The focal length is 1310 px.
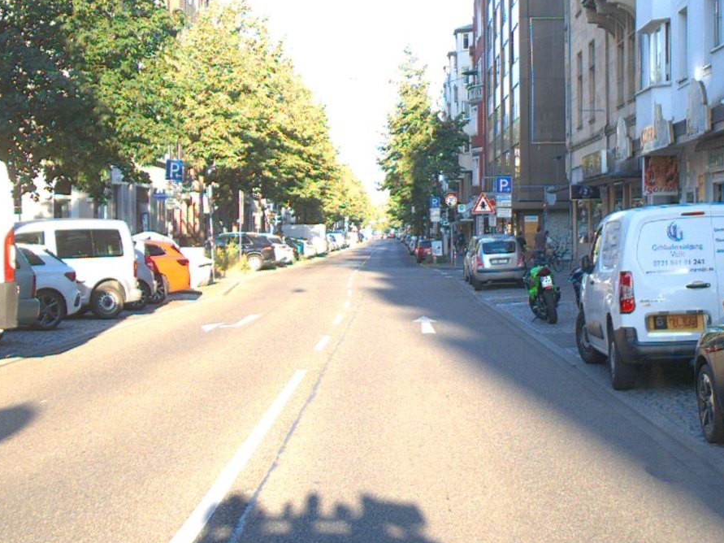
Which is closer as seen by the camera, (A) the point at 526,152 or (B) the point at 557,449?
(B) the point at 557,449

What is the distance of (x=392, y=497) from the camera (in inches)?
317

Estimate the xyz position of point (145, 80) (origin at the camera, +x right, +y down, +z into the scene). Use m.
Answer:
(-5.45, -4.61, 33.31)

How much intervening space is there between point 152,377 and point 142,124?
1746 cm

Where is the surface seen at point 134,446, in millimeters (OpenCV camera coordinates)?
(-1716, 1259, 10034)

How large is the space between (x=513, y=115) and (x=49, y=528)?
69.6m

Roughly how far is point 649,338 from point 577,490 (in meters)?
5.17

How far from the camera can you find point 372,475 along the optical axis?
346 inches

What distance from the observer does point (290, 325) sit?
24558mm

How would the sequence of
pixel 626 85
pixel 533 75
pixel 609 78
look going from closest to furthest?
pixel 626 85, pixel 609 78, pixel 533 75

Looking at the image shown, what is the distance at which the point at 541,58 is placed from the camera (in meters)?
69.2

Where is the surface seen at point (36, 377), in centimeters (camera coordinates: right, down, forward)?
(-367, 113, 1503)

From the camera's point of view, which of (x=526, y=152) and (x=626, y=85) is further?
(x=526, y=152)

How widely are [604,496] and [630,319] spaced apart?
5.33 meters

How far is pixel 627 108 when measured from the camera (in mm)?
37846

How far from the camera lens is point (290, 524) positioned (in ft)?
23.8

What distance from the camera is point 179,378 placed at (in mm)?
14812

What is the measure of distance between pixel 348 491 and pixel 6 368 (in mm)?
8921

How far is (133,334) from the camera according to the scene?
864 inches

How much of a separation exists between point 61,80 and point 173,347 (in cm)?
1269

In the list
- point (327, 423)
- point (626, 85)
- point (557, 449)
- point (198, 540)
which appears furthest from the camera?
point (626, 85)

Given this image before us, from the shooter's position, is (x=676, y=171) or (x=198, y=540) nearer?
(x=198, y=540)

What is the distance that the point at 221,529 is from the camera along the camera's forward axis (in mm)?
7057
